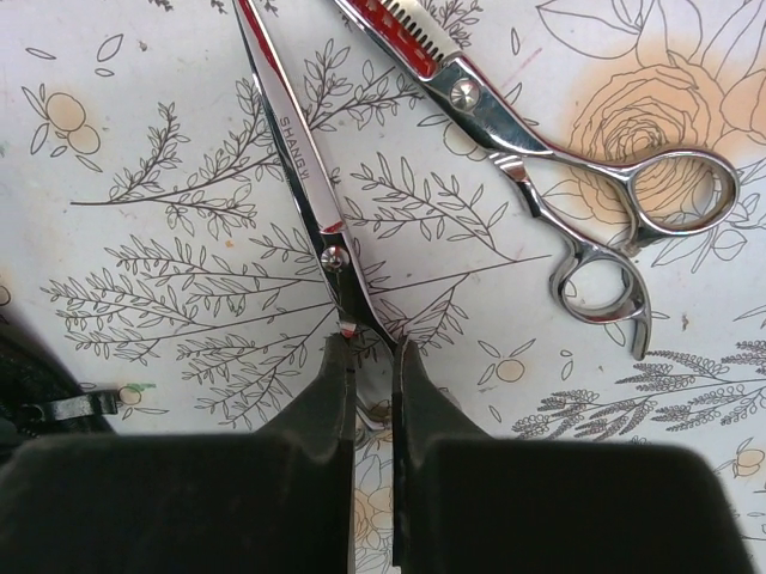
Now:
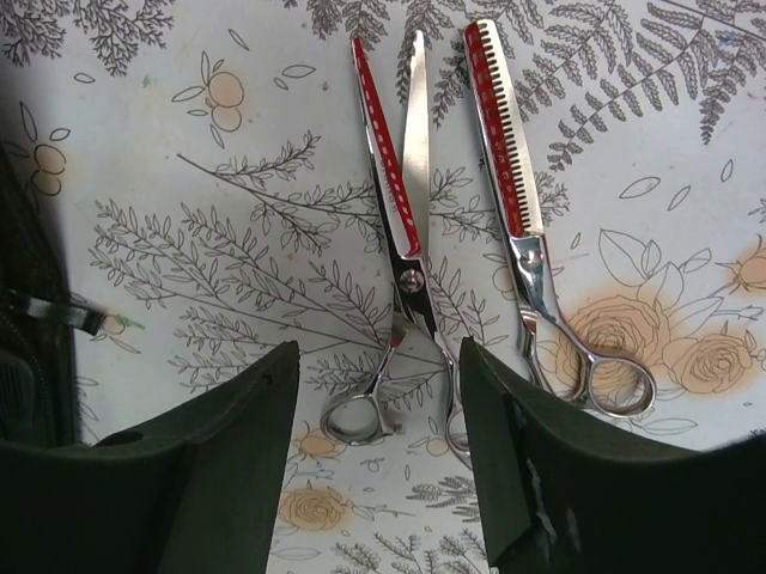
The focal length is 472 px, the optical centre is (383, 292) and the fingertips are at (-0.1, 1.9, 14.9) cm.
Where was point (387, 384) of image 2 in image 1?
[412, 327]
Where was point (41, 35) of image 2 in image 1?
out of view
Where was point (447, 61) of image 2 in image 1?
out of view
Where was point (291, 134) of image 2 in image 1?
[147, 118]
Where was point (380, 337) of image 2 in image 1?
[368, 280]
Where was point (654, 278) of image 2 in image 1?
[648, 25]
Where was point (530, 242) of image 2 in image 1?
[451, 73]
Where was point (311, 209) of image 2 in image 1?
[216, 183]
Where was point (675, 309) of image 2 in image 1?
[705, 47]
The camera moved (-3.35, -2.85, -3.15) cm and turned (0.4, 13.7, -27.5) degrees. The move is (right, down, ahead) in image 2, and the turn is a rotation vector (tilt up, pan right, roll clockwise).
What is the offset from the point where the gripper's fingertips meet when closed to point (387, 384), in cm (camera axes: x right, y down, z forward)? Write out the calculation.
Match in image 1: (412, 327)
Lens distortion: small
With the camera's turn undone = (412, 327) rotated by (-0.4, -13.7, 27.5) degrees = (282, 313)
Shift in x = 282 - 387 = -105 px
Pixels from centre = 282 - 383 = -101 px
Depth = (focal length · move right - pixels from centre · move ahead) / shift = (472 · (-3.35) - (-101) · (-3.15)) / (-105) = (-1581.2 - 318.15) / (-105) = -1899.35 / (-105) = 18.1 cm
Right of the camera = (x - centre x) · depth / focal length = (387 - 383) · 18.1 / 472 = 0.2 cm
Down from the camera = (y - centre y) · depth / focal length = (384 - 292) · 18.1 / 472 = 3.5 cm
Offset = (right, down, depth) - fingertips = (0.2, 3.5, 18.1) - (-0.1, 1.9, 14.9) = (0.3, 1.6, 3.2) cm
Is that point where the fingertips would close? no
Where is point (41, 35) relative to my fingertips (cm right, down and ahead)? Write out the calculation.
Match in image 1: out of view, so can't triangulate
Estimated depth ≈ 13.0 cm
Right of the camera ≈ -9.6 cm
Down from the camera ≈ -7.2 cm
Offset = (right, down, depth) - fingertips = (-9.6, -7.2, 13.0) - (-0.1, 1.9, 14.9) = (-9.5, -9.1, -1.9) cm
Is that point where the fingertips would close? no
